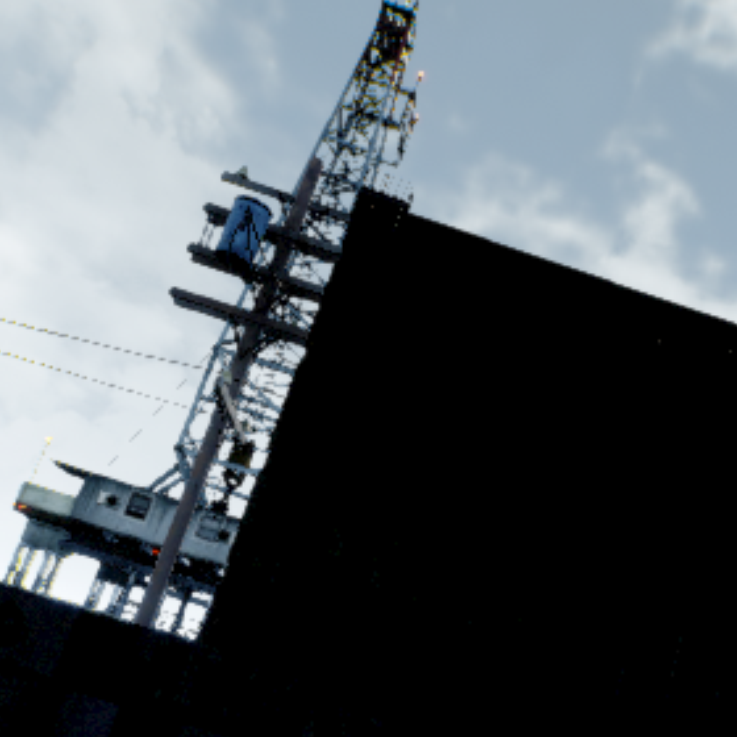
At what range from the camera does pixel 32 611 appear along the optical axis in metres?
2.07

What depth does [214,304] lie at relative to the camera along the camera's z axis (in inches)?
461

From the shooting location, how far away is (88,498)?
31179 millimetres

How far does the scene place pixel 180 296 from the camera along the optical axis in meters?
11.7

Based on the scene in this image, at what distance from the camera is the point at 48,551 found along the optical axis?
3182 centimetres

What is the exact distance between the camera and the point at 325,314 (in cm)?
536

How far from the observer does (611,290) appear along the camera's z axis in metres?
5.52
